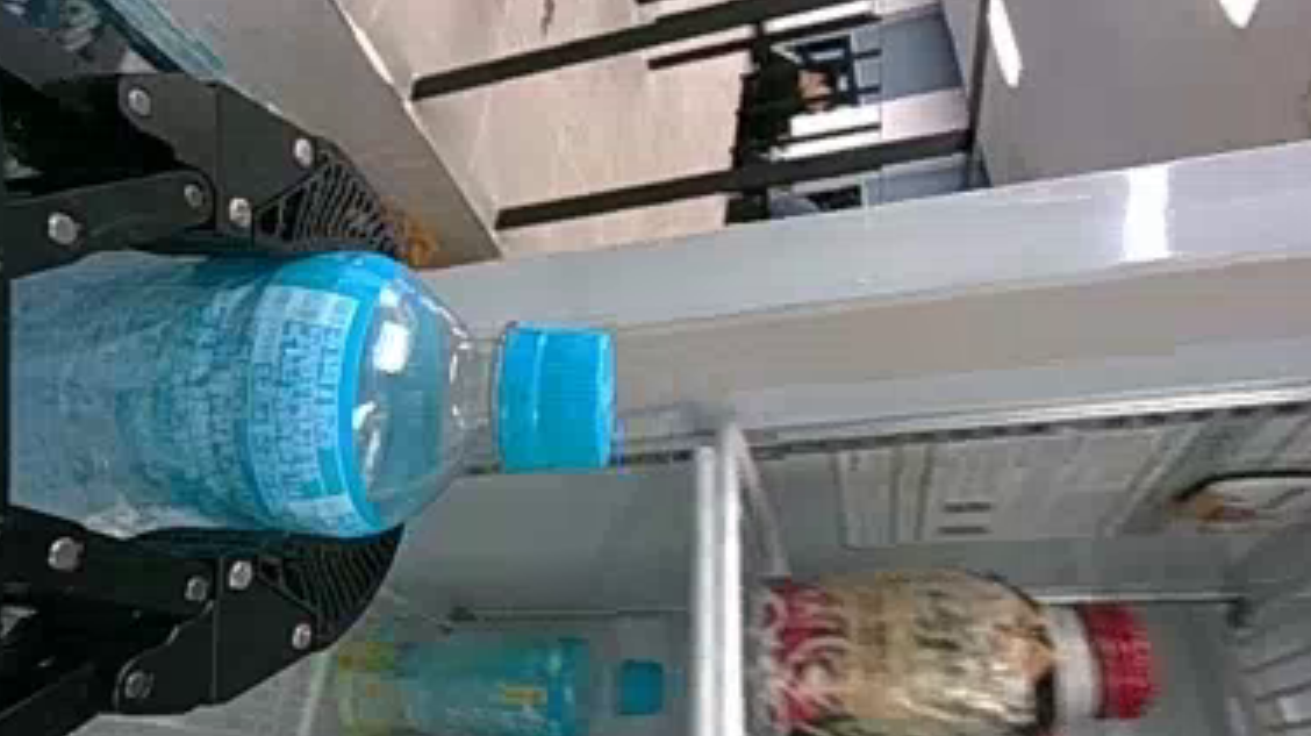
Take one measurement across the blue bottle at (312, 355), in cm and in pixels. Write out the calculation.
True size ≈ 5.3 cm
Endpoints: (312, 259), (312, 531)
Apparent size = 531 - 259 = 272 px
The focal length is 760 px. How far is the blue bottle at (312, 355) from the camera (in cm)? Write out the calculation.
Depth = focal length · true size / apparent size = 760 · 5.3 / 272 = 14.8 cm
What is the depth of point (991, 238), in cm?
23.2
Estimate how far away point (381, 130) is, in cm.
111.9
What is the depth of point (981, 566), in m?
0.45
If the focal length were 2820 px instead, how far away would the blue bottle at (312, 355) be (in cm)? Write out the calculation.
Depth = focal length · true size / apparent size = 2820 · 5.3 / 272 = 54.9 cm
